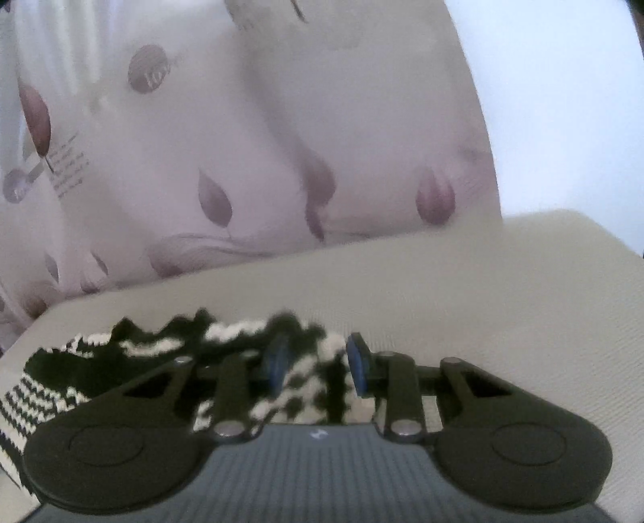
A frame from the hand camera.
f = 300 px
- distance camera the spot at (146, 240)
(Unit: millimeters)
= 430
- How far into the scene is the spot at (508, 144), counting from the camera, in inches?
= 12.3
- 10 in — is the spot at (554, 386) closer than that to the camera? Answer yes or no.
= yes
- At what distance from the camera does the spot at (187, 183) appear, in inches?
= 15.2
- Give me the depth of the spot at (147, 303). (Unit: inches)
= 15.8
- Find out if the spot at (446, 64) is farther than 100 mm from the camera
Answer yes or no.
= yes
